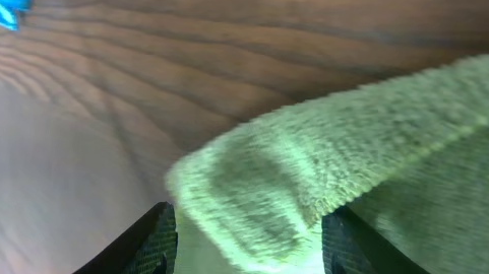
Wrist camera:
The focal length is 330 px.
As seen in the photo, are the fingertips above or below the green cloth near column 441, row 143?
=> below
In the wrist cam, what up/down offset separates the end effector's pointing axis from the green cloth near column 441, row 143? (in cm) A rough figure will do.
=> up by 3
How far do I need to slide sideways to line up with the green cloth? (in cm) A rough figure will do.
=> right by 4
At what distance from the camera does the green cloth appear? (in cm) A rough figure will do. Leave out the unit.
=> 7
